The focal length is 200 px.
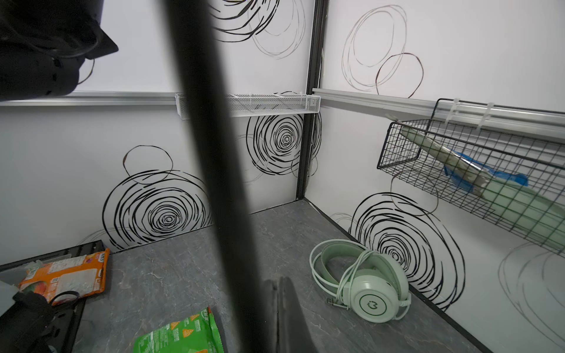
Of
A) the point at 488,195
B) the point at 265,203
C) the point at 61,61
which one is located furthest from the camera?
the point at 265,203

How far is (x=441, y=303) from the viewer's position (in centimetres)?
49.6

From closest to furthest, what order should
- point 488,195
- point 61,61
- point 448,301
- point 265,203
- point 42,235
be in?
point 61,61 < point 488,195 < point 448,301 < point 42,235 < point 265,203

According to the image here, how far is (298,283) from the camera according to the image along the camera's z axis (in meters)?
0.510

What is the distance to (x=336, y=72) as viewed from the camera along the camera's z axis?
67.5 cm

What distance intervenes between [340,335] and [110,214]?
2.221 feet

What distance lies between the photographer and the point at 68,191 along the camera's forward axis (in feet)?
1.696

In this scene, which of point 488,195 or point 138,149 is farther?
point 138,149

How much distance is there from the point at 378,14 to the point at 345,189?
492 mm

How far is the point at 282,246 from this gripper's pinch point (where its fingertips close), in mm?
547

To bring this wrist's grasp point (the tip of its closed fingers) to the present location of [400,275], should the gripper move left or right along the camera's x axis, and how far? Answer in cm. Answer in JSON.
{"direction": "right", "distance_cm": 27.7}

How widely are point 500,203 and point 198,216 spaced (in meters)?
0.747

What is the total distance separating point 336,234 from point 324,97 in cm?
45.0

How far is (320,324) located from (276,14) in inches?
31.28

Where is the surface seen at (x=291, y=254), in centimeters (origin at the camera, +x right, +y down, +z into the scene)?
(4.5, 22.0, 59.3)

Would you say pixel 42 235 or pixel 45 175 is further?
pixel 42 235

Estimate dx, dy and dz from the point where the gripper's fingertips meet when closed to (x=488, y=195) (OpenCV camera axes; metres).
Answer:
(0.280, -0.027, 0.165)

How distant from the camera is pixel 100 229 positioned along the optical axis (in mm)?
582

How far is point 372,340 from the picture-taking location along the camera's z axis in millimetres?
406

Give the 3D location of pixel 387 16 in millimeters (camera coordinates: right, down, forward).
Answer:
(285, -382, 503)

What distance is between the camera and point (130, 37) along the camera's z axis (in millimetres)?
469

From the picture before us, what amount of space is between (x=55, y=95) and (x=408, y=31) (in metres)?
0.642

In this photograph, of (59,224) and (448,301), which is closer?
(448,301)

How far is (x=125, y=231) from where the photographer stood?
0.617 metres

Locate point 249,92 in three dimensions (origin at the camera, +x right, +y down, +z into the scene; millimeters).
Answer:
(-89, -260, 655)

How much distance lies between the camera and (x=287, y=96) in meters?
0.665

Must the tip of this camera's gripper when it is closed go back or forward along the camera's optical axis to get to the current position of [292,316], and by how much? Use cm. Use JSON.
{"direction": "back", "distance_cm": 2.6}
